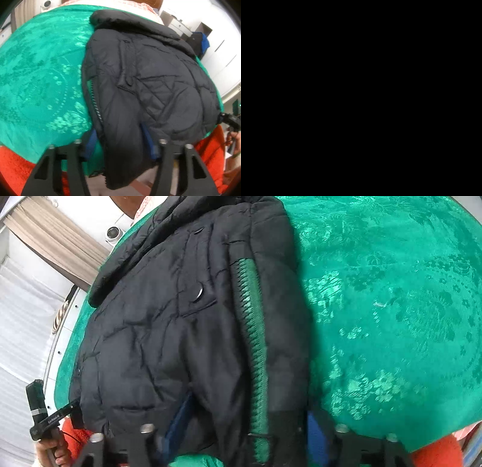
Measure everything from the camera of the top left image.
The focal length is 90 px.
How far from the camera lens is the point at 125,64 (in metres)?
0.143

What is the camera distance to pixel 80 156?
6.1 centimetres

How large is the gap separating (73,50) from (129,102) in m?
0.159

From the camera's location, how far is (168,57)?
0.198m

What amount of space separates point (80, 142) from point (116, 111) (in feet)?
0.155

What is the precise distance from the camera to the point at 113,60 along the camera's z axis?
0.139 meters

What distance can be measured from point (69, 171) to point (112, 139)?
0.051 m

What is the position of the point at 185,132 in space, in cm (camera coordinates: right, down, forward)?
(11.1, 5.3, 12.3)

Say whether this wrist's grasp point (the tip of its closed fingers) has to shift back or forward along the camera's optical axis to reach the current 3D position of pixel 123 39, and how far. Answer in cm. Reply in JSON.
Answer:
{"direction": "forward", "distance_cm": 4.2}

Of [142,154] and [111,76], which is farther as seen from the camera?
[111,76]

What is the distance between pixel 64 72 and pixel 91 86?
0.226ft

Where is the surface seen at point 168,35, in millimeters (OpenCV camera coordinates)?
(186, -254, 261)

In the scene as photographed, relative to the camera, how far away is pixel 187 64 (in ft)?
0.740

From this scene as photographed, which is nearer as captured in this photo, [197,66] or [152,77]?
[152,77]

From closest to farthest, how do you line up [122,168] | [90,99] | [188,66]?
[122,168] → [90,99] → [188,66]

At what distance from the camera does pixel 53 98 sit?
10.6 centimetres

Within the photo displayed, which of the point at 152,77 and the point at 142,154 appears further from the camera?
the point at 152,77

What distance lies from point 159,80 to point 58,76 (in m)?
0.168

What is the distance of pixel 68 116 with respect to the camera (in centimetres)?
10.4

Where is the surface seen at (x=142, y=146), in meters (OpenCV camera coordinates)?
(0.024, 0.049, 0.090)

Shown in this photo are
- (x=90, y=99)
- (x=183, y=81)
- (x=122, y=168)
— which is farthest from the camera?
(x=183, y=81)

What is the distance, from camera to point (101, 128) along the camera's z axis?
0.093 meters

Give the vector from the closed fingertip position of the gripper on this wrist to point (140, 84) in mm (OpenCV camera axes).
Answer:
(31, -59, 9)

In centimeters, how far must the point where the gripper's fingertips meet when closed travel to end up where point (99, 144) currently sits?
4.4

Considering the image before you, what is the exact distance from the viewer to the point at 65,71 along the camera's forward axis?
130 mm

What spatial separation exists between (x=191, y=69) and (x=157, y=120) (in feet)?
0.740

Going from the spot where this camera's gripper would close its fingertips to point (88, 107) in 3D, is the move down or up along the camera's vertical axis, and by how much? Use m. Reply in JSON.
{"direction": "up", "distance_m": 0.026}
